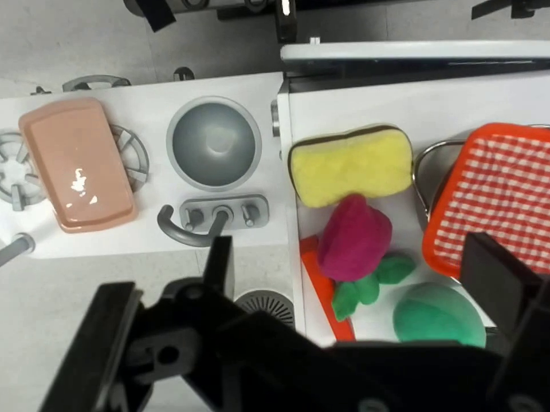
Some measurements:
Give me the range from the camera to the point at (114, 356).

84mm

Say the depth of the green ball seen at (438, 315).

317mm

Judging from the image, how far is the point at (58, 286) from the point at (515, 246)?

1439mm

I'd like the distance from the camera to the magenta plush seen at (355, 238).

288mm

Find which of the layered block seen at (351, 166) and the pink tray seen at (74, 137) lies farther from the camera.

The pink tray

